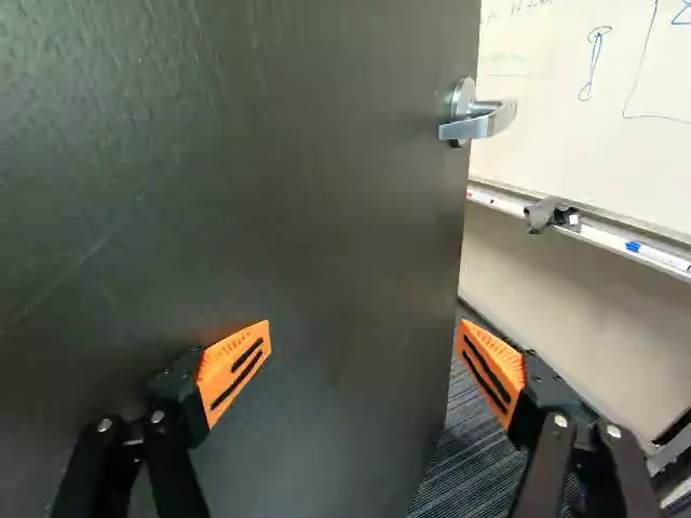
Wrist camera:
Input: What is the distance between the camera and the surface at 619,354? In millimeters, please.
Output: ~784 millimeters
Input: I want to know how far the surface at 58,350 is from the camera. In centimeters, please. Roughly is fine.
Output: ~12 centimeters
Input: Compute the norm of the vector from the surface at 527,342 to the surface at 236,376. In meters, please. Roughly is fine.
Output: ~1.29 meters
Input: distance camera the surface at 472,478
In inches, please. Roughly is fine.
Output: ~32 inches
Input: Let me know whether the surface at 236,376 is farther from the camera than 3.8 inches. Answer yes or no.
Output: Yes
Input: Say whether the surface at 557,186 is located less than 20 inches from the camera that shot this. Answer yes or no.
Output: No
